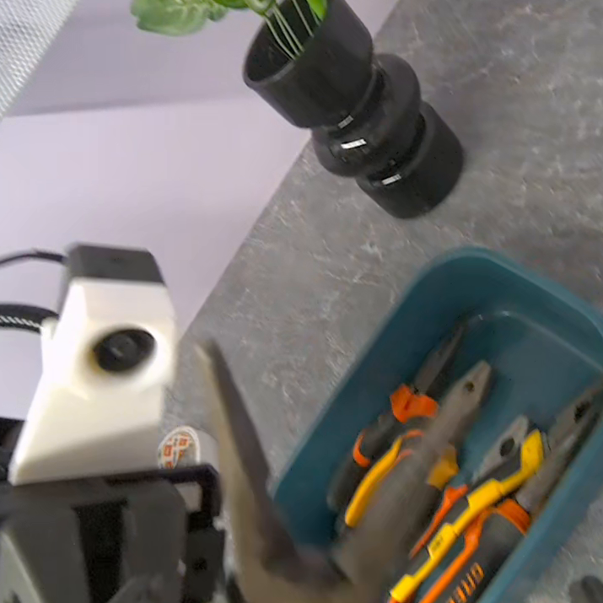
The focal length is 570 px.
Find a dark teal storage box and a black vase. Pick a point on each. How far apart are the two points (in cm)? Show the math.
Dark teal storage box: at (547, 340), depth ≈ 37.1 cm
Black vase: at (345, 90), depth ≈ 41.2 cm
Gap across the image ≈ 21.3 cm
Depth gap = 41.2 - 37.1 = 4.1 cm
Straight-line distance = sqrt(gap across the image^2 + depth gap^2) = sqrt(21.3^2 + 4.1^2) = 21.7 cm
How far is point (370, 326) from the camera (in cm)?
49.4
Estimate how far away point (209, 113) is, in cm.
66.6
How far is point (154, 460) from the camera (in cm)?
21.1
